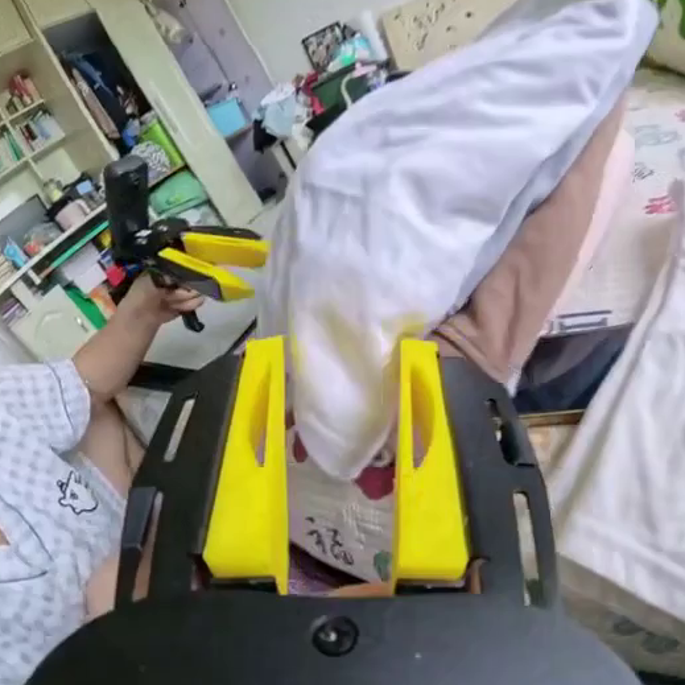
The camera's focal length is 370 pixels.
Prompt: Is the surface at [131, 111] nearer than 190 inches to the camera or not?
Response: yes

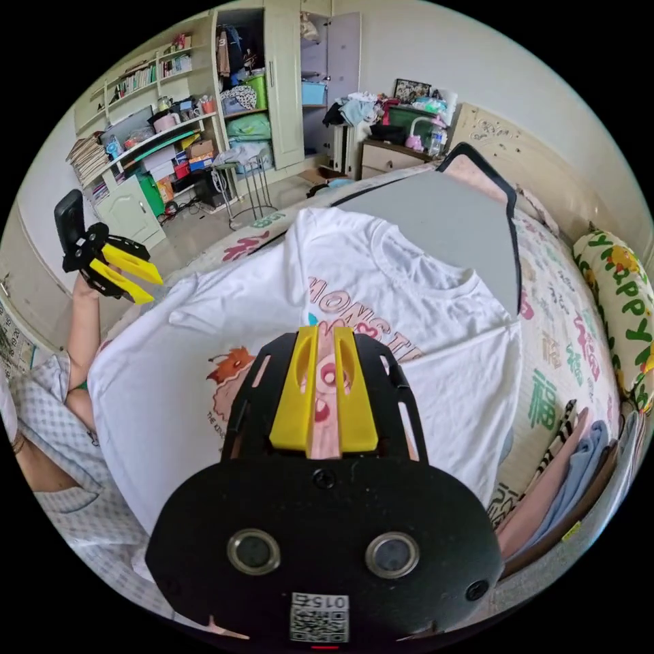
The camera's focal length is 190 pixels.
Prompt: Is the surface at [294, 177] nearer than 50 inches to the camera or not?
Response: no

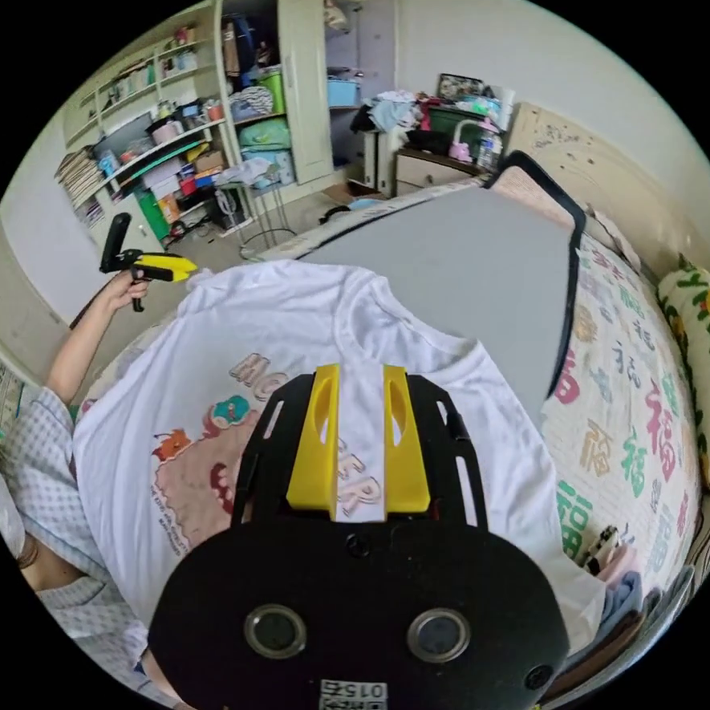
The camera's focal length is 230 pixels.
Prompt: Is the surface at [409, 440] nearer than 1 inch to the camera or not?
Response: no

